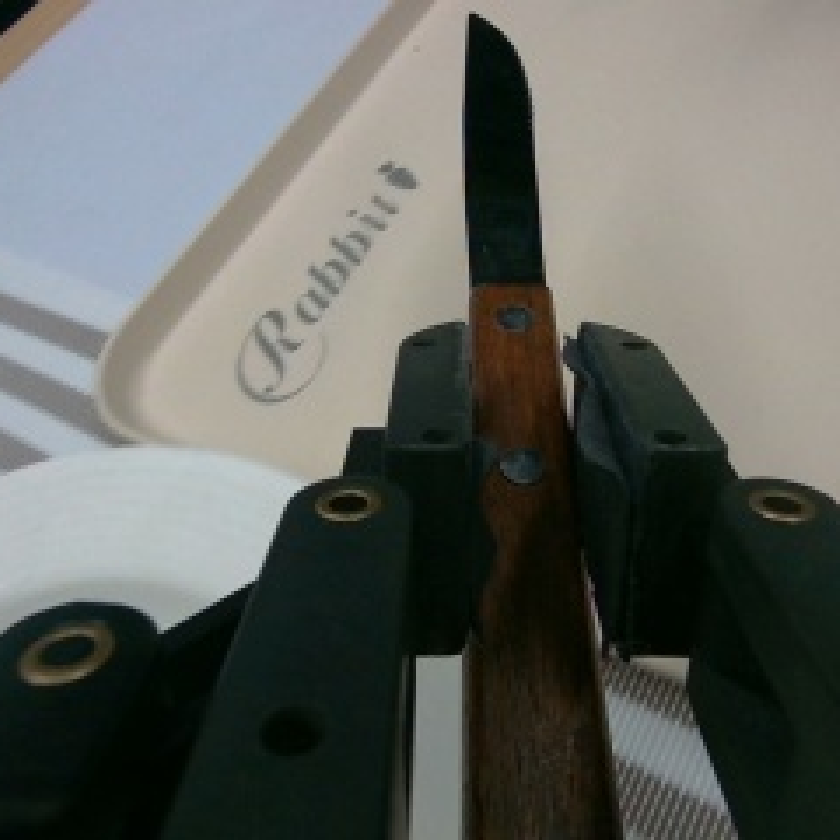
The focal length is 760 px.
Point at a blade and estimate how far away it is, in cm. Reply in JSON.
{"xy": [505, 253], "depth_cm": 13.4}
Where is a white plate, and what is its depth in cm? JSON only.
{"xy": [134, 526], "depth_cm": 17.4}
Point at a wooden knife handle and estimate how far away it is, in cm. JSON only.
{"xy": [540, 785], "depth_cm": 7.8}
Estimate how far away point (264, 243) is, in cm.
26.3
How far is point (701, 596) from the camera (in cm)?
8.3
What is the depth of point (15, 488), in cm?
18.4
